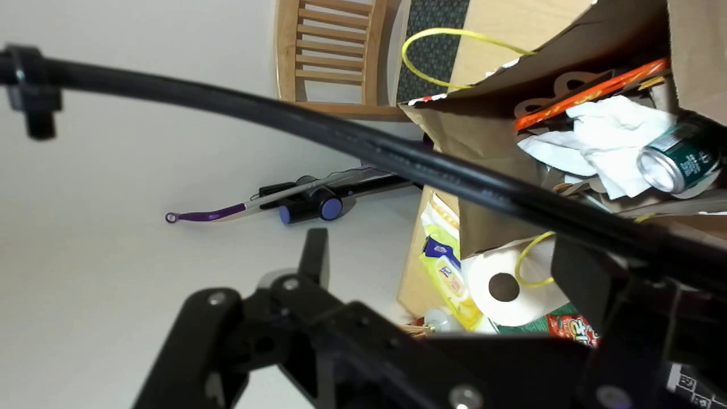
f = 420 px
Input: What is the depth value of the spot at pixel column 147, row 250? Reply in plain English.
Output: Somewhere near 1210 millimetres.
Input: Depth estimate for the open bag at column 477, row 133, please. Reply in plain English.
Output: 504 millimetres.
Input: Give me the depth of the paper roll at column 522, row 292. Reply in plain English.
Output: Close to 511 millimetres.
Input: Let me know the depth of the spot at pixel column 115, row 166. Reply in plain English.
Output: 1220 millimetres.
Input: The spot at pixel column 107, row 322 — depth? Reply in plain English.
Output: Estimated at 961 millimetres.
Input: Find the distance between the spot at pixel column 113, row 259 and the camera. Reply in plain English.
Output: 1154 millimetres.
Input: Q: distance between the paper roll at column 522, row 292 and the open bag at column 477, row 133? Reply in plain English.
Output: Estimated: 203 millimetres.
